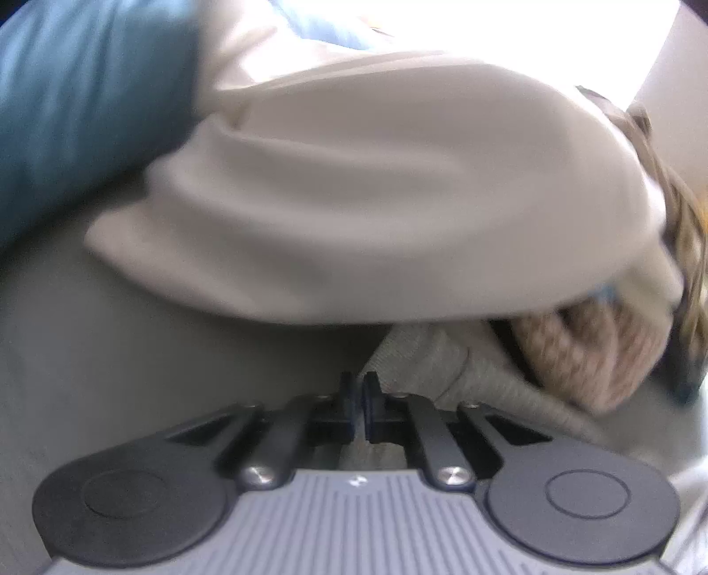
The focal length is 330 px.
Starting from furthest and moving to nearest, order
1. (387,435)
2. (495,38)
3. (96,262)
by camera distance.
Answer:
(495,38) > (96,262) > (387,435)

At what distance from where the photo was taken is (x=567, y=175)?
14.0 cm

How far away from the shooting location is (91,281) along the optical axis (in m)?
0.168

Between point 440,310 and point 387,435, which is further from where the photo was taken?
point 440,310

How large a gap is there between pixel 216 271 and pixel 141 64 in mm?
190

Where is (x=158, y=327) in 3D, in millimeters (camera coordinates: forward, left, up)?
(167, 112, -12)

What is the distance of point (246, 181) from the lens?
0.576ft

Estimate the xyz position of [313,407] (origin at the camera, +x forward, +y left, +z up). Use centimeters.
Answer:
(9.7, 1.2, -3.1)

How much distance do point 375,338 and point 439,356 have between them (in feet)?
0.166

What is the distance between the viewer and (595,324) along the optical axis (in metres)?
0.189

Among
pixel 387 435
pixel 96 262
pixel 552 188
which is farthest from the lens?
pixel 96 262

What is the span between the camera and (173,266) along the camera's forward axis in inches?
6.98

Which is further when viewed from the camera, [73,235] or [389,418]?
[73,235]

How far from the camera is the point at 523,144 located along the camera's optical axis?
142 millimetres

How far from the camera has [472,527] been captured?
46 mm

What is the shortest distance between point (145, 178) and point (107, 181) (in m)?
0.036

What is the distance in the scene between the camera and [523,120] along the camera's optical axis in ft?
0.450

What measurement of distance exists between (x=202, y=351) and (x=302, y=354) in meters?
0.056

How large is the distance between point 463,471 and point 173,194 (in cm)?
21.2

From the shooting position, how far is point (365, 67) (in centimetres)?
16.4

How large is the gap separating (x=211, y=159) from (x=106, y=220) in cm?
9.2

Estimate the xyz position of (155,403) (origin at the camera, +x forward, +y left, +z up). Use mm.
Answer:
(142, 101, -50)

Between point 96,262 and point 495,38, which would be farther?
point 495,38
